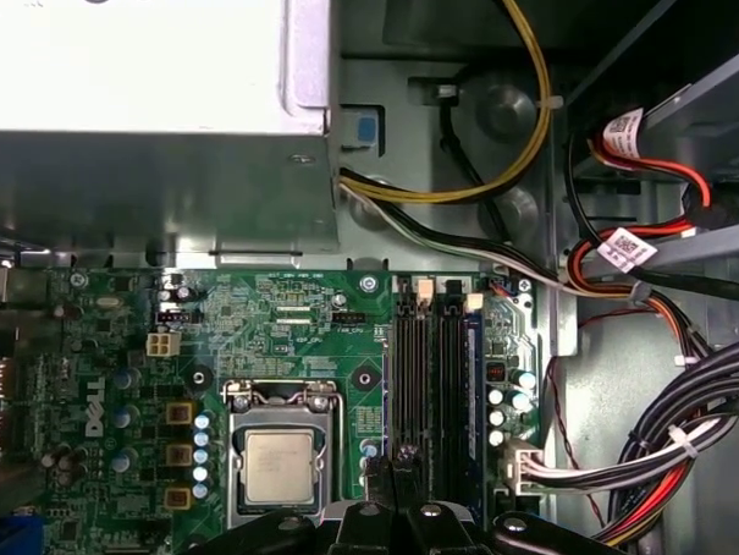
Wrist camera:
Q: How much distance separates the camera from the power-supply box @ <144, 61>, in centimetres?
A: The power-supply box @ <144, 61> sits about 8.4 cm away.
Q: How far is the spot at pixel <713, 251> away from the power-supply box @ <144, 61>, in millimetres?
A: About 146 mm.
